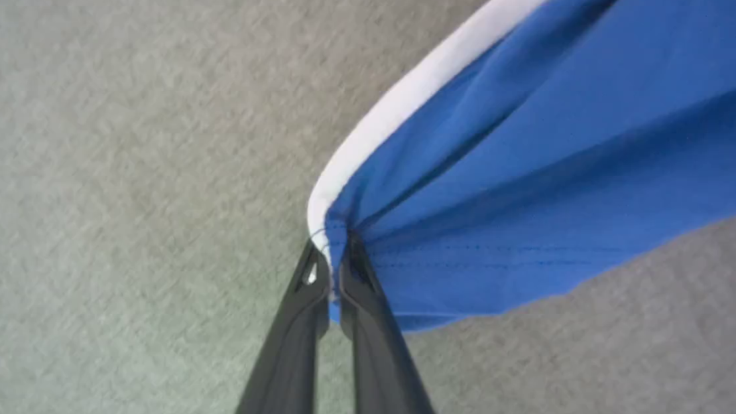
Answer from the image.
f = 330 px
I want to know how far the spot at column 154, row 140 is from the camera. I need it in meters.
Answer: It's 0.114 meters away.
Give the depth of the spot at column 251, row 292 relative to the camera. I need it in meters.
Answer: The depth is 0.112 meters.
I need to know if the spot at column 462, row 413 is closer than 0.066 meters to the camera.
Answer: no
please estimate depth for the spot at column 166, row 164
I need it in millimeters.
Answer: 113 millimeters or so.
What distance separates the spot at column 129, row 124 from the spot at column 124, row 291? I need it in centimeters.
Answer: My estimate is 6.3 centimeters.
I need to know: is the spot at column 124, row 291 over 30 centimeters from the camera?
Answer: no
